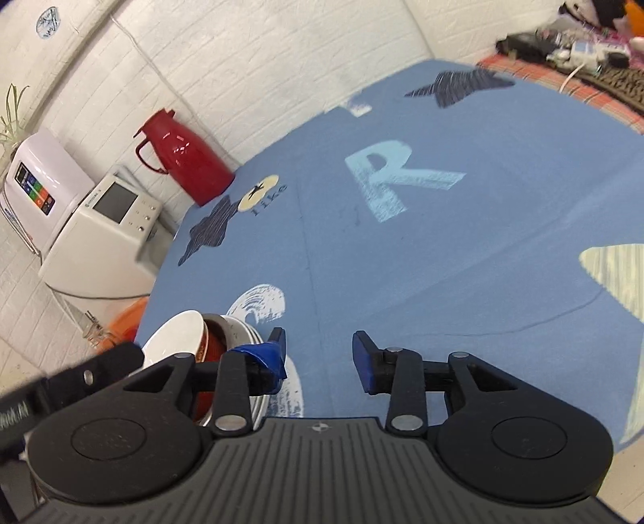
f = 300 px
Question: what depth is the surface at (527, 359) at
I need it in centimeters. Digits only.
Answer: 16.2

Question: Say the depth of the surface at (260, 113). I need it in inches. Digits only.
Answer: 30.1

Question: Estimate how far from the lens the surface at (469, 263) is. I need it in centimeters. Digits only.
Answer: 23.9

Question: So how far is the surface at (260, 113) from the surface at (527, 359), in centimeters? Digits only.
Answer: 83.1

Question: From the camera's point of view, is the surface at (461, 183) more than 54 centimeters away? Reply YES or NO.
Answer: NO.

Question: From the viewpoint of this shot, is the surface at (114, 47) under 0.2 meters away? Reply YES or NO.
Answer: NO.

